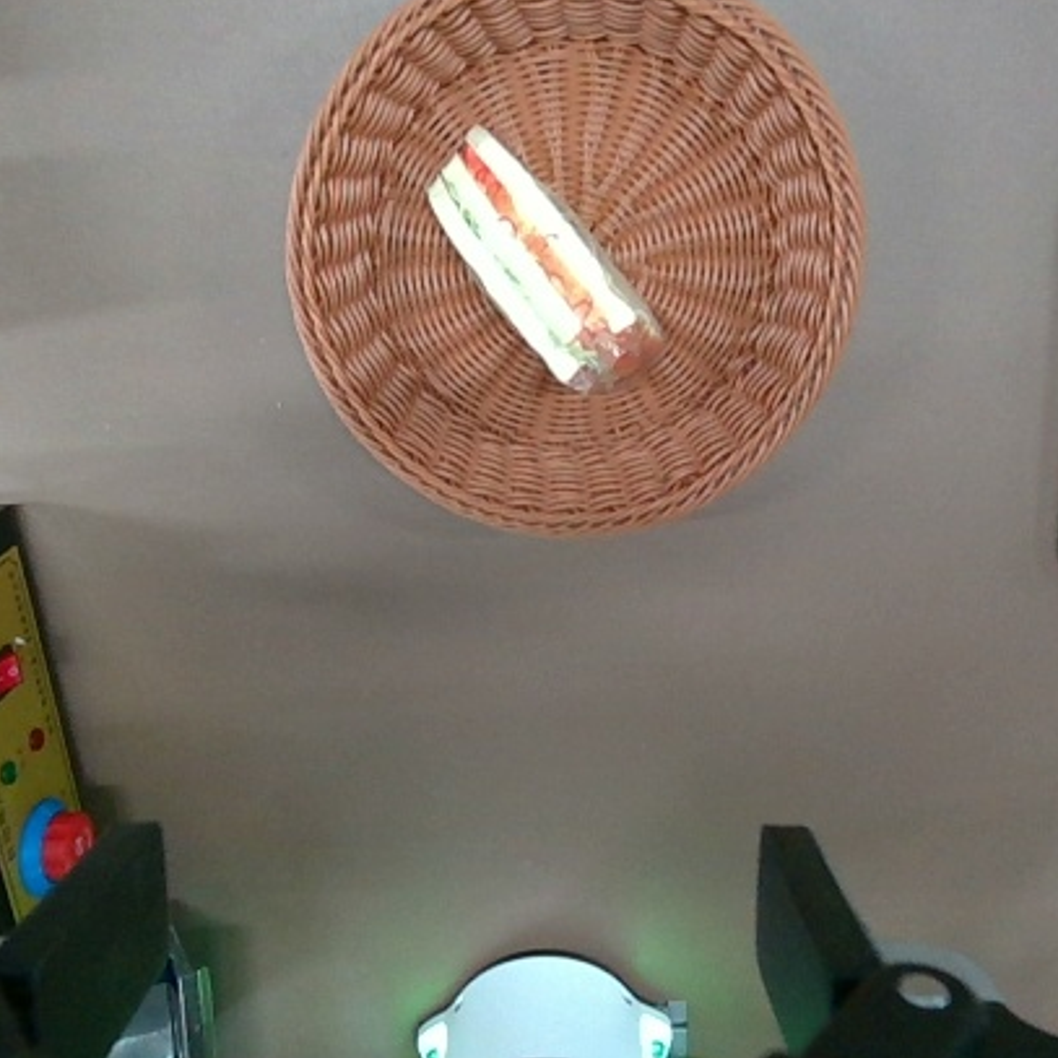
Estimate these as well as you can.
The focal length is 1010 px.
**Question:** Check whether the sandwich measures more than 0.04 metres from side to side.
**Answer:** yes

**Question:** Of the sandwich and the basket, which has the smaller depth?
**Answer:** Going with the sandwich.

